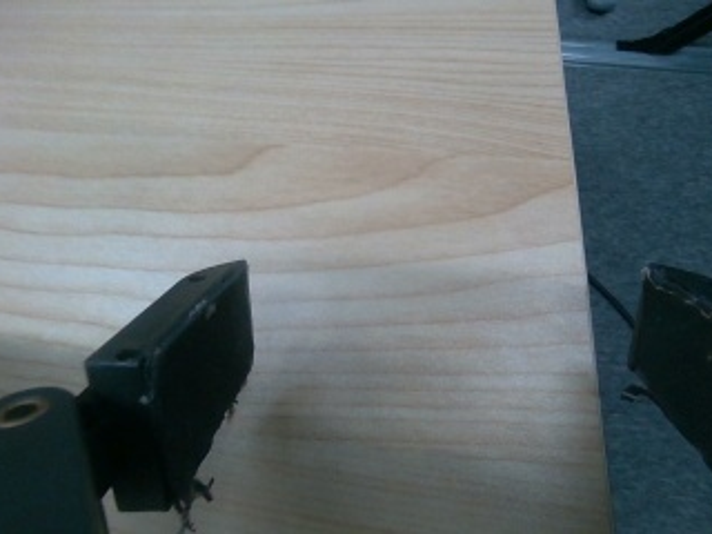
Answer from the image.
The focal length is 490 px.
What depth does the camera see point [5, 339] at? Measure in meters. about 0.126 meters
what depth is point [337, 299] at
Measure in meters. about 0.124 meters
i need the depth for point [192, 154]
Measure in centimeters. about 15.6 centimeters
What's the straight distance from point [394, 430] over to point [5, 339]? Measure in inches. about 3.9 inches
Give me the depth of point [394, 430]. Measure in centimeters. about 10.6 centimeters
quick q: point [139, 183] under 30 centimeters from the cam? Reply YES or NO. YES
